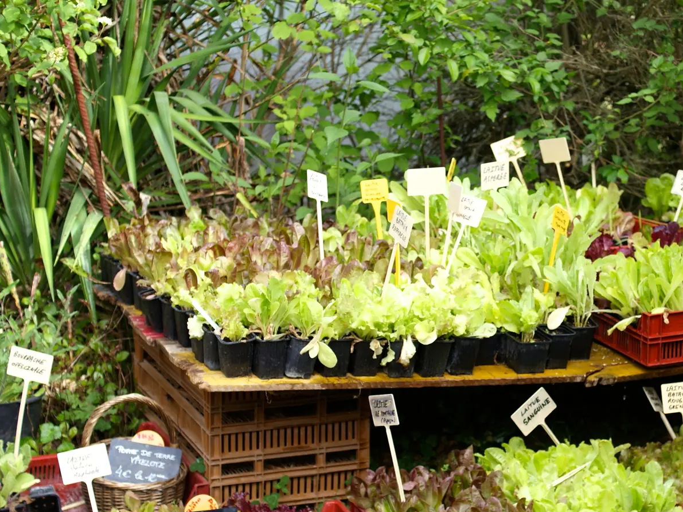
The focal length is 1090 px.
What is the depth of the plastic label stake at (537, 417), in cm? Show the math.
Edge pixels: (526, 400), (559, 444)
Real size ~ 18.2 cm
Size in pixels = sqrt((559 - 526)**2 + (444 - 400)**2) = 55 px
Depth = focal length * real size / size in pixels = 1090 * 18.2 / 55 = 360.7 cm
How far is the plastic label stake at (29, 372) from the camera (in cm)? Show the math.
Edge pixels: (36, 351), (15, 456)
Real size ~ 34.3 cm
Size in pixels = sqrt((36 - 15)**2 + (456 - 351)**2) = 107 px
Depth = focal length * real size / size in pixels = 1090 * 34.3 / 107 = 349.4 cm
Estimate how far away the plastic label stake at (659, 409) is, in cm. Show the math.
Edge pixels: (647, 386), (674, 439)
Real size ~ 21.3 cm
Size in pixels = sqrt((674 - 647)**2 + (439 - 386)**2) = 59 px
Depth = focal length * real size / size in pixels = 1090 * 21.3 / 59 = 393.5 cm
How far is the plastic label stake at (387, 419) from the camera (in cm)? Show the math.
Edge pixels: (378, 394), (404, 502)
Real size ~ 34.5 cm
Size in pixels = sqrt((404 - 378)**2 + (502 - 394)**2) = 111 px
Depth = focal length * real size / size in pixels = 1090 * 34.5 / 111 = 338.8 cm
